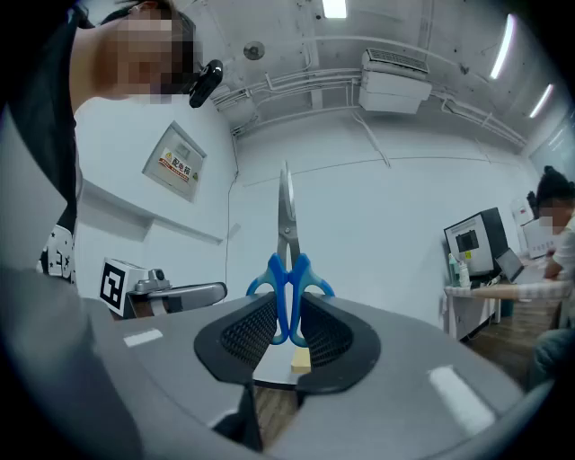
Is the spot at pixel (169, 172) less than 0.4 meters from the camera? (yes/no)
no
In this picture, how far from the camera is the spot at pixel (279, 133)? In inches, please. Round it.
Somewhere near 65 inches.
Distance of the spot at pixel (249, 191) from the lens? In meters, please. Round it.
Around 1.47 meters.
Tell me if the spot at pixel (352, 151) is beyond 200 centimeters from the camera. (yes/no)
no
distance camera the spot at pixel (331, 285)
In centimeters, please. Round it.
It's about 101 centimeters away.
